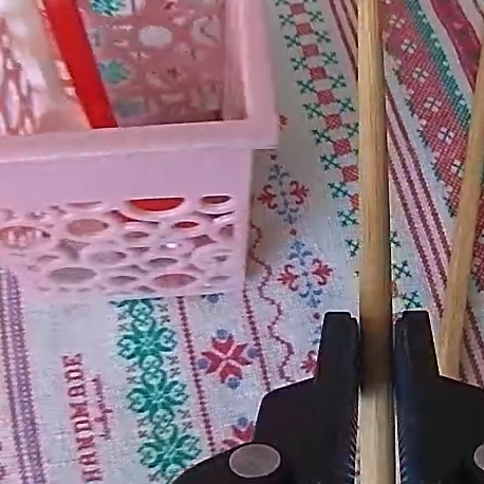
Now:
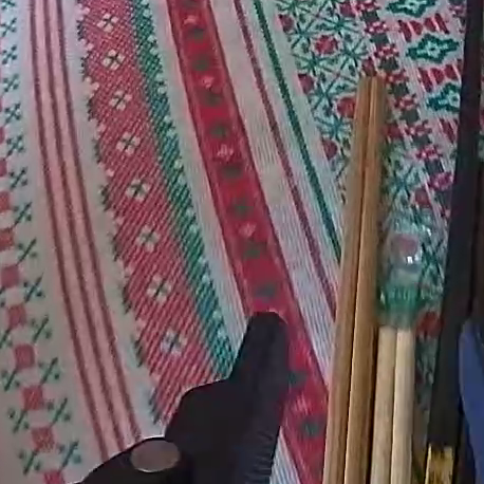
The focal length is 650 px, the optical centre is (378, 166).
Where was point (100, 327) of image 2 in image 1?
hidden
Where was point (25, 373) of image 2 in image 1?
[318, 83]
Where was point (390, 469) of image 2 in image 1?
out of view
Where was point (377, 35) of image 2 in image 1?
out of view
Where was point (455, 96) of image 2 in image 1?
out of view
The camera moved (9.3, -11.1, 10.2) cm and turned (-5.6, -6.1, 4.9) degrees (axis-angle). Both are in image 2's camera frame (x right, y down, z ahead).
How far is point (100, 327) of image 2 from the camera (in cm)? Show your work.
Same point in image 1: hidden, so can't triangulate
Depth by eye ≈ 15.6 cm
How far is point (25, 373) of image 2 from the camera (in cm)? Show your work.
Same point in image 1: (318, 83)
Lens distortion: too large to triangulate
Depth by eye ≈ 14.8 cm
